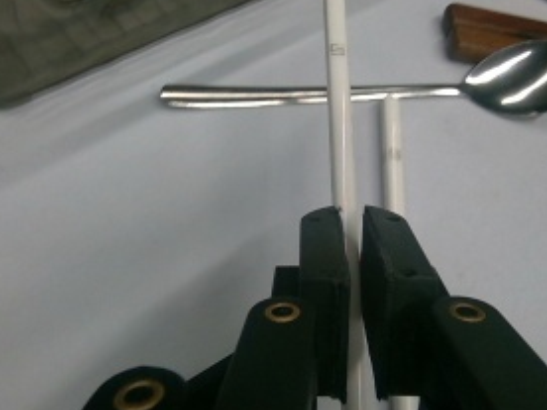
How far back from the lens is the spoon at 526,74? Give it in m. 0.185 meters
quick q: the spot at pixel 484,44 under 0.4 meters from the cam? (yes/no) yes
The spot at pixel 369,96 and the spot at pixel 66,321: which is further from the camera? the spot at pixel 369,96
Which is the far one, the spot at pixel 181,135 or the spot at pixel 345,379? the spot at pixel 181,135
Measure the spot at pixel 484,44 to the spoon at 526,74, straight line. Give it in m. 0.025 meters
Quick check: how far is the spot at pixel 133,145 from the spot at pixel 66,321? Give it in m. 0.067 meters
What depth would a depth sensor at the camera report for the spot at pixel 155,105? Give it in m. 0.178 meters
